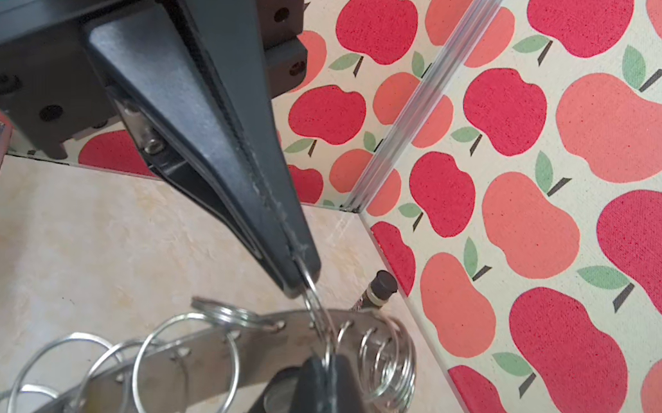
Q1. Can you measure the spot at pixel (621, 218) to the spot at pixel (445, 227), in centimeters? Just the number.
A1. 31.3

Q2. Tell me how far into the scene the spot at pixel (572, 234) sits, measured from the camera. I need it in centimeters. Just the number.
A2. 70.7

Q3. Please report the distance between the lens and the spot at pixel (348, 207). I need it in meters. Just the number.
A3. 1.107

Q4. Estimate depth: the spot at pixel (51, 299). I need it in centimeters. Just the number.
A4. 54.1

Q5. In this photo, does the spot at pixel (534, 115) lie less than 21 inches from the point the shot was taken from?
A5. no

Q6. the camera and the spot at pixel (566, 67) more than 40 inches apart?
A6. no

